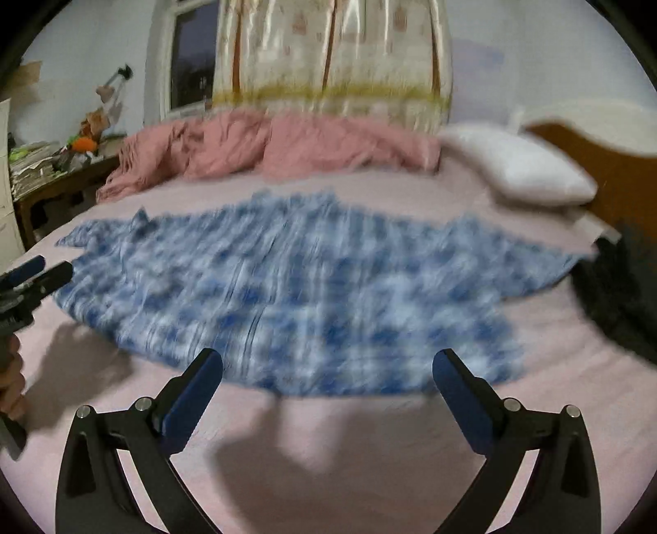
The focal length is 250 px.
**Is the point at (401, 237) more distant from the camera than 20 cm?**
yes

**What distance separates the point at (456, 461) from the camera in cm? Leave out the unit.**
10.9

**The point at (411, 344) and the point at (516, 253): which of them is farther from the lens?**
point at (516, 253)

